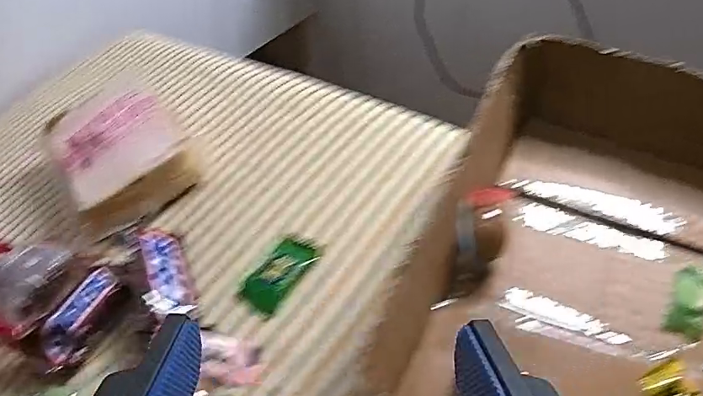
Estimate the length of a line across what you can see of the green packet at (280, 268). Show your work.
True size ≈ 4.5 cm
Edge pixels: (251, 306), (304, 239)
Apparent size = √((304 - 251)² + (306 - 239)²) = 85 px
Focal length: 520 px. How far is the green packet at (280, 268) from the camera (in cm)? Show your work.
Distance = focal length · true size / apparent size = 520 · 4.5 / 85 = 27.5 cm
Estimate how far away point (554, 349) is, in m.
0.21
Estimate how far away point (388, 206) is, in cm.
29.3
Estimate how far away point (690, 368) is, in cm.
18.9
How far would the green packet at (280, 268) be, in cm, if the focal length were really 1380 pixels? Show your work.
Distance = focal length · true size / apparent size = 1380 · 4.5 / 85 = 73.1 cm
